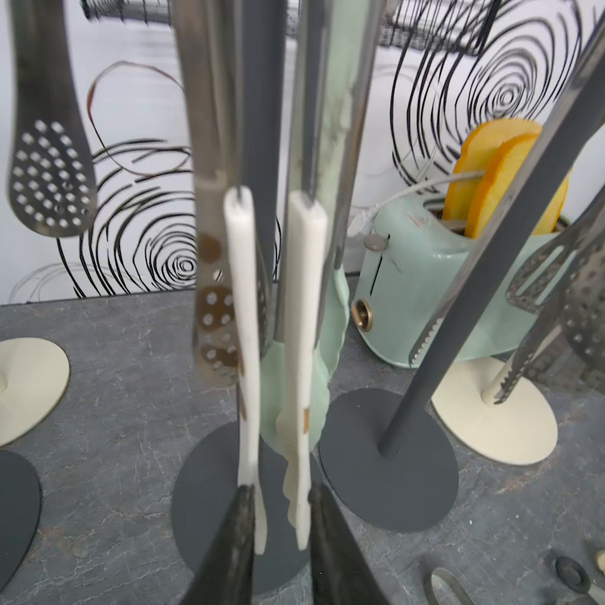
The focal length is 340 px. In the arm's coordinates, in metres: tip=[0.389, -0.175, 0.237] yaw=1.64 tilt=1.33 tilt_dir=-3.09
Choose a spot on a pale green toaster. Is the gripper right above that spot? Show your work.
Pale green toaster: pixel (422, 298)
Where the gripper would land: below the image
Gap right in the image ≈ 0.155 m
Gap up in the image ≈ 0.228 m
Image right, in the arm's axes = (cos(yaw), sin(yaw)) = (cos(1.64), sin(1.64)) = (-0.069, 0.998)
Image up, in the arm's axes = (-sin(yaw), cos(yaw)) = (-0.998, -0.069)
Move = gap right * image right + gap up * image up = 0.155 * (-0.069, 0.998) + 0.228 * (-0.998, -0.069) = (-0.238, 0.139) m
Goal = tip + move = (0.389, -0.175) + (-0.238, 0.139) = (0.151, -0.036) m
Length of the move = sqrt((-0.238)^2 + 0.139^2) = 0.276 m
Lined up (within 0.02 m)? 0.276 >= 0.02, so no
